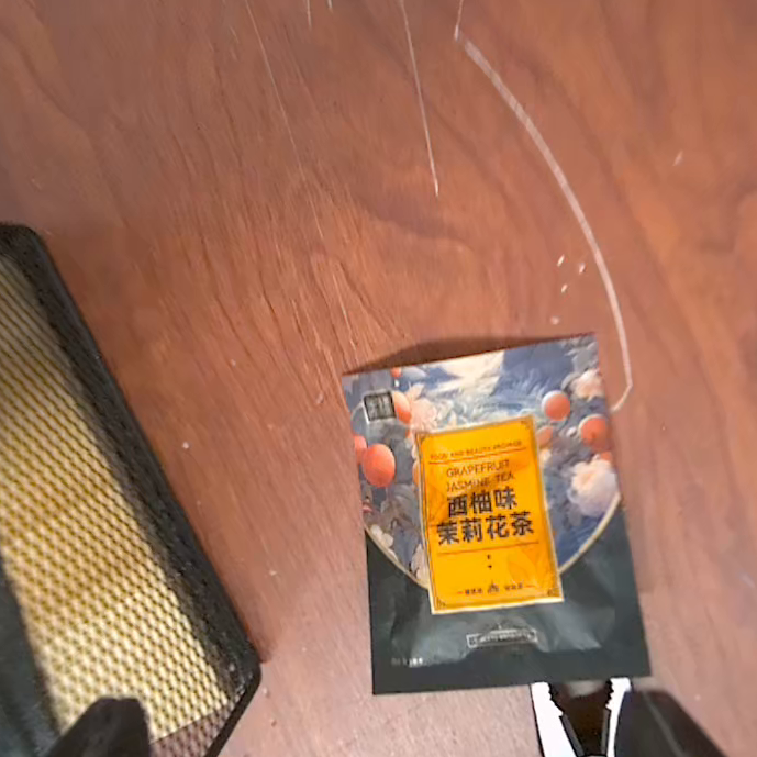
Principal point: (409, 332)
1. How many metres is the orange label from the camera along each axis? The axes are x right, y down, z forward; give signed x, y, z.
(0.027, 0.050, 0.212)
